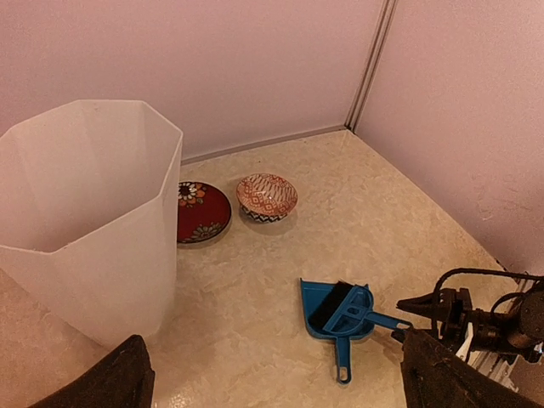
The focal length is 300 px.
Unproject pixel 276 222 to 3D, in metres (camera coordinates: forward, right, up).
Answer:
(0.600, 0.008, -0.036)

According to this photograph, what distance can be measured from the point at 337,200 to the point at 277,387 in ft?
1.421

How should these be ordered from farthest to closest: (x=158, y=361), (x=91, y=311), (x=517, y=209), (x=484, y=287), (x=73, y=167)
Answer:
(x=517, y=209), (x=484, y=287), (x=158, y=361), (x=73, y=167), (x=91, y=311)

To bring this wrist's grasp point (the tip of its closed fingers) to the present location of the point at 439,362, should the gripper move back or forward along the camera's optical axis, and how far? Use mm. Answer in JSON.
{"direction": "back", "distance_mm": 19}

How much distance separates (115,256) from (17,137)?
0.680 ft

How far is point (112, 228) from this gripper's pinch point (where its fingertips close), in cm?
14.3

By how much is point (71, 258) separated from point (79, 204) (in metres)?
0.233

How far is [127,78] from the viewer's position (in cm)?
49.5

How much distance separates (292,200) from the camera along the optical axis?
1.920 ft

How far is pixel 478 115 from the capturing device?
623 mm

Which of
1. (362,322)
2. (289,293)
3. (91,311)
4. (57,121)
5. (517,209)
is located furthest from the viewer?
(517,209)

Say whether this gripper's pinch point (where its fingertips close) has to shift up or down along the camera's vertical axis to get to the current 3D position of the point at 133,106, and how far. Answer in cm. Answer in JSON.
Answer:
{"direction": "up", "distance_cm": 16.0}

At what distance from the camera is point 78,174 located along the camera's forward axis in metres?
0.333

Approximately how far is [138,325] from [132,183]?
18.2 cm

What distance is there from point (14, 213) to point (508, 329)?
2.011 ft

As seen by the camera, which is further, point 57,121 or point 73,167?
point 73,167

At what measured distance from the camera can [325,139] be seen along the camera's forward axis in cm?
86.8

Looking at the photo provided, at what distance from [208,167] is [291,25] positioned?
15.33 inches

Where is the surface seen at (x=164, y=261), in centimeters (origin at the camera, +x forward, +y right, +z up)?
(27.3, -10.4, -5.5)

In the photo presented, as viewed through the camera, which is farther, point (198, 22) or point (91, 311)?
point (198, 22)

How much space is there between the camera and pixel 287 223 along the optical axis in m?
0.602

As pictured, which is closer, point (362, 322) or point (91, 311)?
point (91, 311)

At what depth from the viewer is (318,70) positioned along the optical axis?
0.756 metres

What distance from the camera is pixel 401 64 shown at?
2.518 feet

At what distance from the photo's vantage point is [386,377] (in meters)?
0.394

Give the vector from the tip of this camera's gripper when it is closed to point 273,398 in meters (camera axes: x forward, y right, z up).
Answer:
(0.262, -0.001, -0.217)

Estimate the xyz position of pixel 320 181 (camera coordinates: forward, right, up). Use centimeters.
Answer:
(72.0, 11.4, 5.5)
